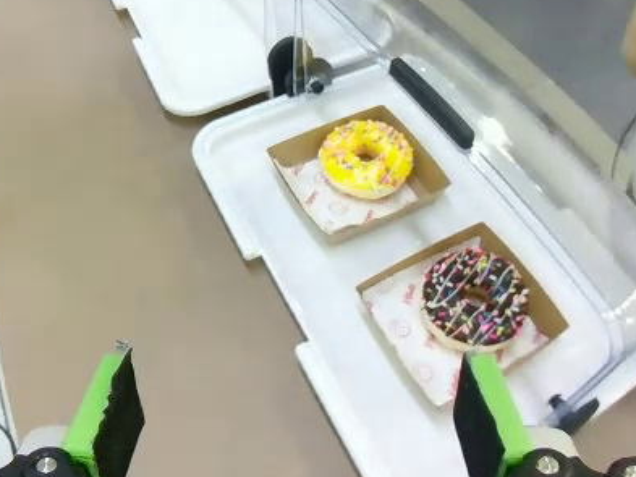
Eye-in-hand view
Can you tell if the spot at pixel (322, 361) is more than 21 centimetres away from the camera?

Yes

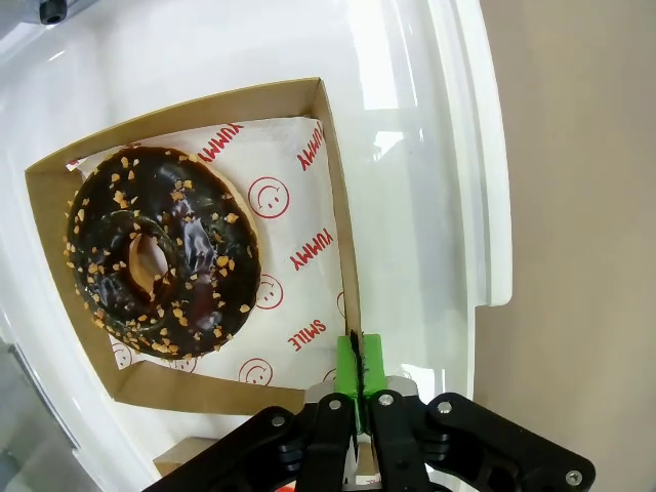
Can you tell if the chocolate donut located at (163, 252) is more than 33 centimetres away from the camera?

No

